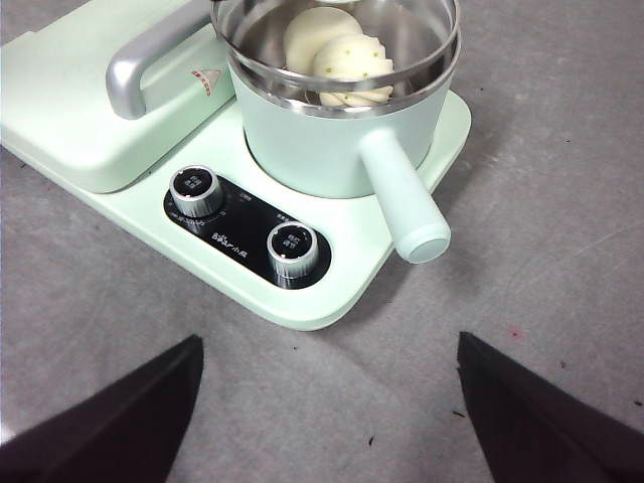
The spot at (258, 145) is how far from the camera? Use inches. 13.0 inches
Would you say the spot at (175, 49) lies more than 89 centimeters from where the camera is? no
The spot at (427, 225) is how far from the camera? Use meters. 0.244 meters
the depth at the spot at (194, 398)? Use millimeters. 117 millimeters
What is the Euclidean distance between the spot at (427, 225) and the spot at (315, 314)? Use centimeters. 9.4 centimeters
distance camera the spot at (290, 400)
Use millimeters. 313 millimeters
